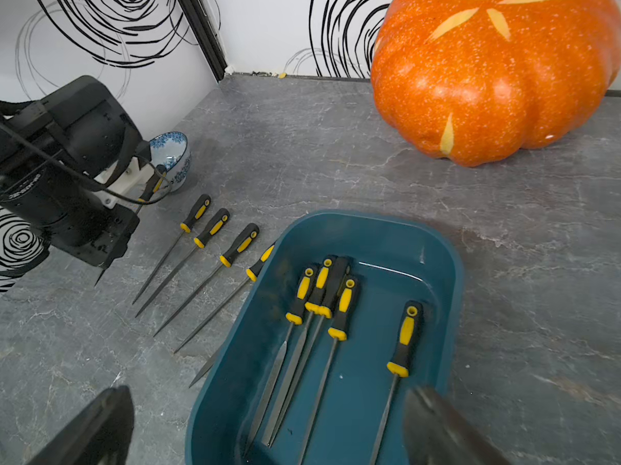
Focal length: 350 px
The alignment correction needed for the pumpkin at (498,50) in the end effector's frame is 21 centimetres to the right and 7 centimetres up.
The lateral shift required before the jaws line up with the blue bowl at (406,262) is 13 centimetres to the right.
The along-axis distance from the fingertips to the pumpkin at (498,50) works out to 28 centimetres.
The along-axis distance from the fingertips to the blue bowl at (406,262) works out to 22 centimetres.
